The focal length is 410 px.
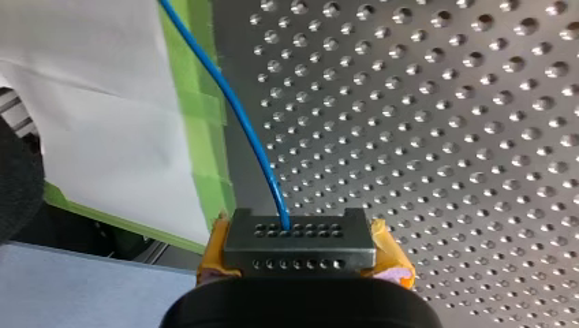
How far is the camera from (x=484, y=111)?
0.783 ft

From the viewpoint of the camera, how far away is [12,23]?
1.246ft

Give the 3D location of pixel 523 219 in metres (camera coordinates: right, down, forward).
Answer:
(0.155, 0.029, 0.276)

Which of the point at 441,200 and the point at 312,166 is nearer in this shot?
the point at 441,200

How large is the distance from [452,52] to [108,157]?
0.361m

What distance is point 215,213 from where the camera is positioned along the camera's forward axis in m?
0.424

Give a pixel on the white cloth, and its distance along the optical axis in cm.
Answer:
(103, 103), 38.6 cm

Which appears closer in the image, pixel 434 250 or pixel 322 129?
pixel 322 129

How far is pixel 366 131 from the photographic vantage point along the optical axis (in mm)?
280

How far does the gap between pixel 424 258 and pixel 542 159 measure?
0.132 m

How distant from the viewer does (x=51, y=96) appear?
0.434 meters

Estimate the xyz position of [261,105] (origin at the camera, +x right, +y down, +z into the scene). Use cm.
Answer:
(-2.2, -5.1, 30.3)

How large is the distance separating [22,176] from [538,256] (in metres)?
0.553

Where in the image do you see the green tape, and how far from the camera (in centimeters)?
[200,137], 35.4 centimeters

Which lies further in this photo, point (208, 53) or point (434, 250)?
point (434, 250)

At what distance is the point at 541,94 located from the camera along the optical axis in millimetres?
219

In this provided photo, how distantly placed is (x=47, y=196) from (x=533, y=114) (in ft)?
1.970

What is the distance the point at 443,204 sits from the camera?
29.4 centimetres

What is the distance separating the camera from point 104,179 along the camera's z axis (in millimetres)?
478
